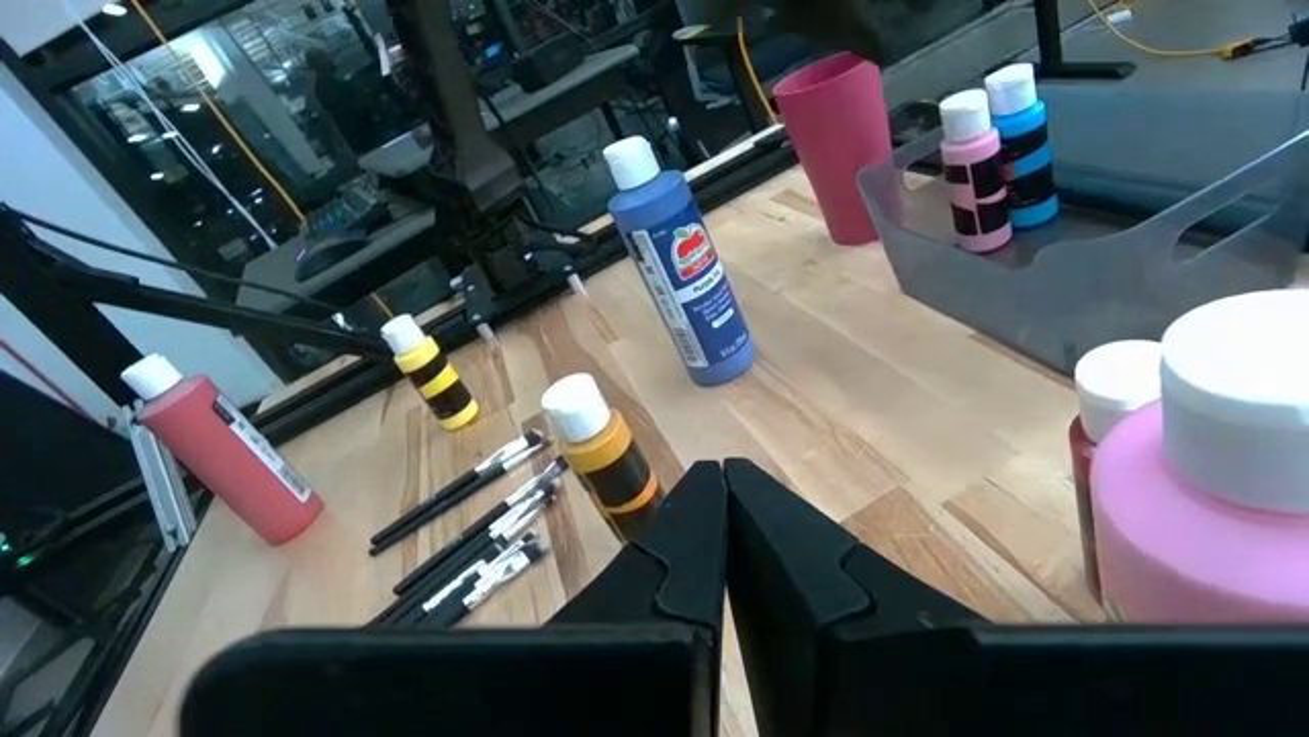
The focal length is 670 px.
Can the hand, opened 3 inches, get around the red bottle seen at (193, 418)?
Yes
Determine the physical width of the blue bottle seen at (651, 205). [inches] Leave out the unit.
1.9
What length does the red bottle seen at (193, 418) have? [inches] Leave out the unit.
6.5
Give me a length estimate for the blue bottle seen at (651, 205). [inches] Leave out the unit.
6.6
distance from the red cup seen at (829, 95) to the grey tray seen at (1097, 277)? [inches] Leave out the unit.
9.6
